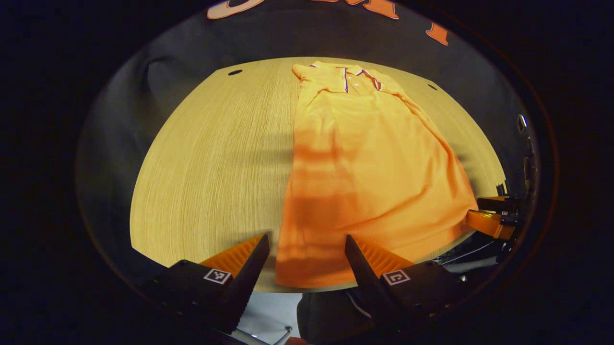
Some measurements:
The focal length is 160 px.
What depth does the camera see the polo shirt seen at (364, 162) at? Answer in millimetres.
190 mm
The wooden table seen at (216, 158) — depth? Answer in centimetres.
20.0 cm
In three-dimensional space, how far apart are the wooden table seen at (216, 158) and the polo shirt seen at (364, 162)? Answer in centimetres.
21.1 cm
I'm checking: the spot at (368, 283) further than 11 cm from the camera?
No
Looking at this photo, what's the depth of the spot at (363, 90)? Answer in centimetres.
28.8 cm
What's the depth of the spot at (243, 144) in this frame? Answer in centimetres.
21.0 cm
